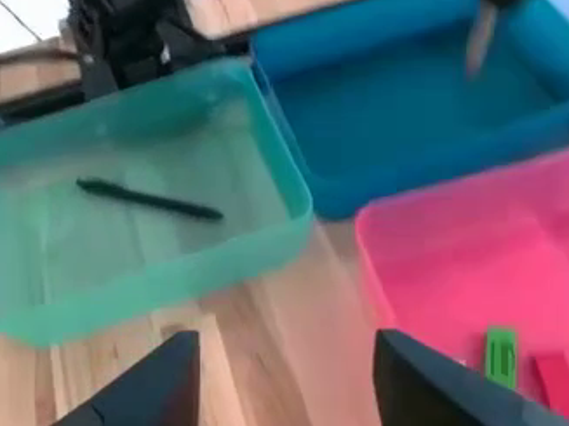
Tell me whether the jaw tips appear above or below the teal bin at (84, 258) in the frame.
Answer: below
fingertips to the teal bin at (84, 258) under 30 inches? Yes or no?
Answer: yes
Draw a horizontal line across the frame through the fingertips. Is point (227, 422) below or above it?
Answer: below
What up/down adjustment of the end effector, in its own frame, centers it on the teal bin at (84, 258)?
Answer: 4.6 inches down
